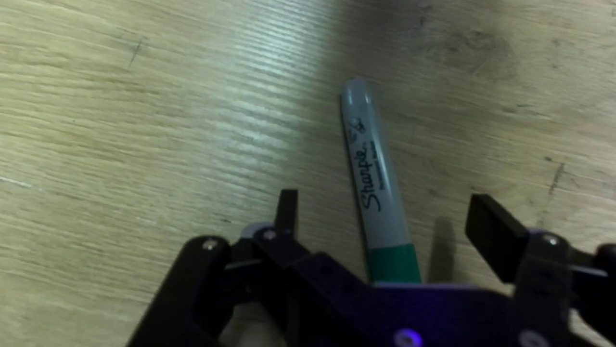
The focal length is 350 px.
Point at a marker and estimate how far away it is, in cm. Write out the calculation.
Location: (392, 256)
Edge pixels: (355, 187), (396, 179)
Size in the image = √((396 − 355)² + (187 − 179)²) = 42 px
Real size ≈ 2.0 cm
Distance from the camera = focal length × real size / size in the image = 350 × 2.0 / 42 = 16.7 cm
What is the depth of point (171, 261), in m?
0.162
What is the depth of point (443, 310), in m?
0.088
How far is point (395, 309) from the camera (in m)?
0.080
